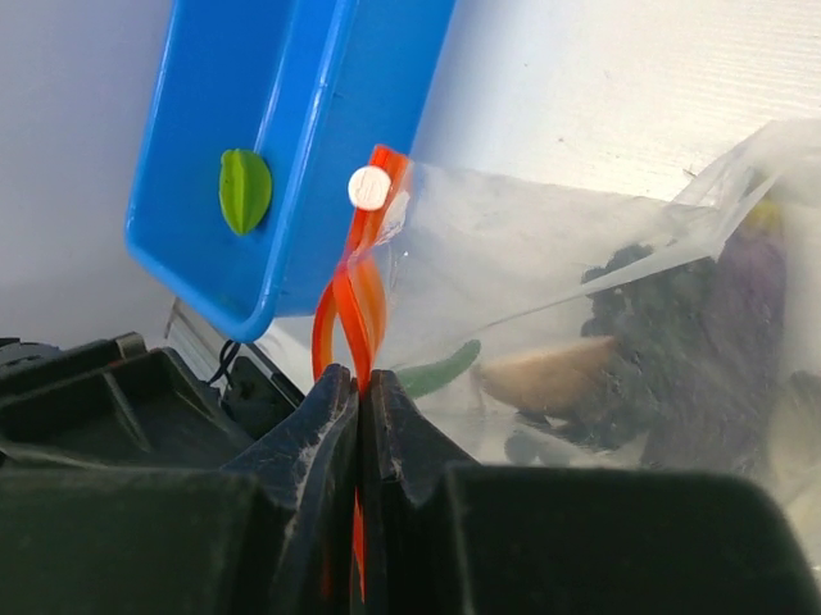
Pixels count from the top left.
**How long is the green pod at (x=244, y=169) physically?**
~3.6 inches

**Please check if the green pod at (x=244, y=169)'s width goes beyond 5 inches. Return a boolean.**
false

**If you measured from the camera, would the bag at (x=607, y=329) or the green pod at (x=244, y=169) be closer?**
the bag

